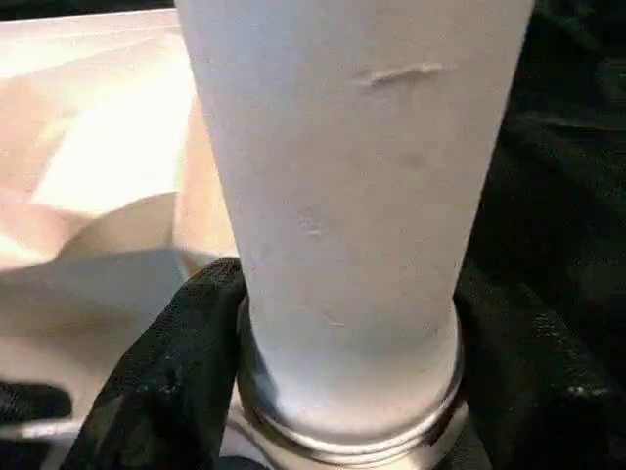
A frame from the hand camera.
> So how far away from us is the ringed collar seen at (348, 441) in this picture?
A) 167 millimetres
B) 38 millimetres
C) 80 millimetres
C
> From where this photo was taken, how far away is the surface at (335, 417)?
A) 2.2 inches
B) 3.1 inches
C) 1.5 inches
B
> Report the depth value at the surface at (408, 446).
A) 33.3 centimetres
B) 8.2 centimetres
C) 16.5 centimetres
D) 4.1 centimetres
B
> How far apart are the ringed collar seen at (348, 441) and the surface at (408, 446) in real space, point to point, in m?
0.013 metres.
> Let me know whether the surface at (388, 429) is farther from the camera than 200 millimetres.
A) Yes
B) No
B
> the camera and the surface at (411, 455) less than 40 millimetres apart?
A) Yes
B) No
B
